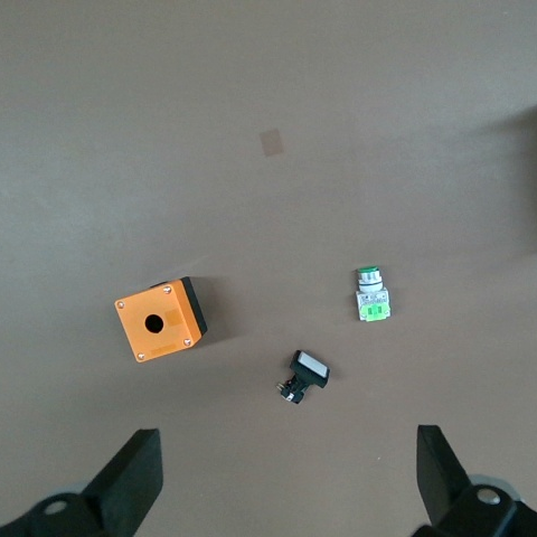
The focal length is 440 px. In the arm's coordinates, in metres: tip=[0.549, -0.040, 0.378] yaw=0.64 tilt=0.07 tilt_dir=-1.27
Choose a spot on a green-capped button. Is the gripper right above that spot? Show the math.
Green-capped button: at (370, 294)
Spot straight below the gripper: (317, 276)
Gap right in the image ≈ 0.064 m
Gap up in the image ≈ -0.019 m
Image right, in the arm's axes = (cos(yaw), sin(yaw)) = (cos(0.64), sin(0.64)) = (0.802, 0.597)
Image up, in the arm's axes = (-sin(yaw), cos(yaw)) = (-0.597, 0.802)
Move = gap right × image right + gap up × image up = 0.064 × (0.802, 0.597) + (-0.019) × (-0.597, 0.802) = (0.063, 0.023) m
Target = tip + move = (0.549, -0.040) + (0.063, 0.023) = (0.612, -0.017) m
Length of the move = √(0.063² + 0.023²) = 0.067 m
Lined up (within 0.02 m)? 0.067 ≥ 0.02, so no
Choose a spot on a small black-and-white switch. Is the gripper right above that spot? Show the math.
Small black-and-white switch: at (309, 375)
Spot straight below the gripper: (317, 276)
Gap right in the image ≈ -0.012 m
Gap up in the image ≈ -0.118 m
Image right, in the arm's axes = (cos(yaw), sin(yaw)) = (cos(0.64), sin(0.64)) = (0.802, 0.597)
Image up, in the arm's axes = (-sin(yaw), cos(yaw)) = (-0.597, 0.802)
Move = gap right × image right + gap up × image up = -0.012 × (0.802, 0.597) + (-0.118) × (-0.597, 0.802) = (0.061, -0.102) m
Target = tip + move = (0.549, -0.040) + (0.061, -0.102) = (0.610, -0.142) m
Length of the move = √(0.061² + (-0.102)²) = 0.119 m
Lined up (within 0.02 m)? 0.119 ≥ 0.02, so no
